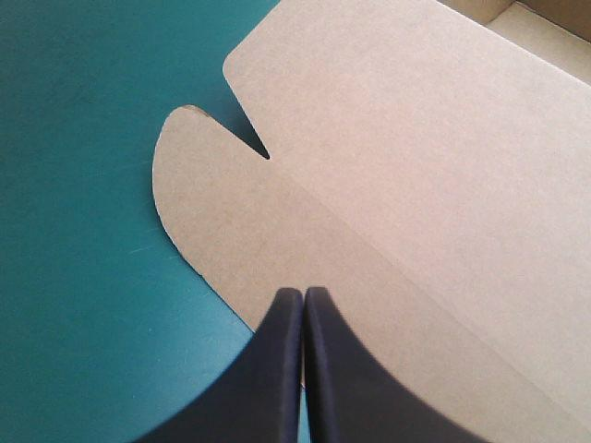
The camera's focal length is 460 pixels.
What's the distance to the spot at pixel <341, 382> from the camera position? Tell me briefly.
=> 8cm from the camera.
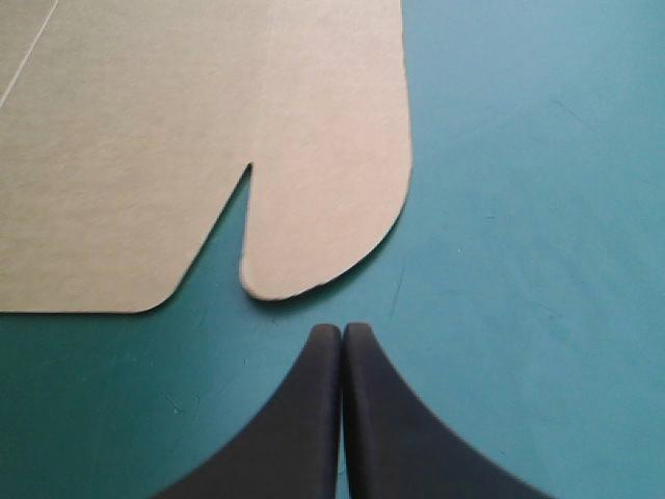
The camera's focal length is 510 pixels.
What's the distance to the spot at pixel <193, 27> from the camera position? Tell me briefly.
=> 38cm from the camera.
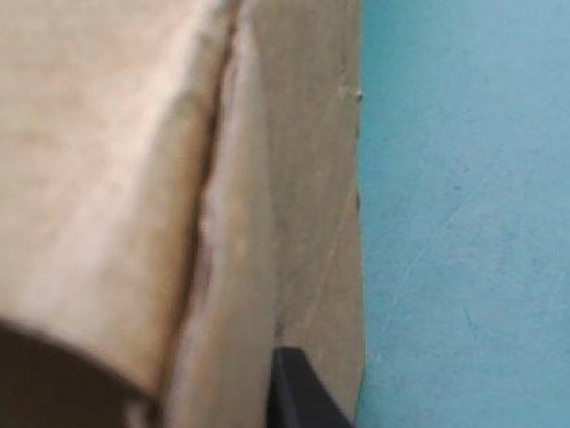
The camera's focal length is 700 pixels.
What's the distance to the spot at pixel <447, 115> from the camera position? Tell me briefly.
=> 30cm from the camera.
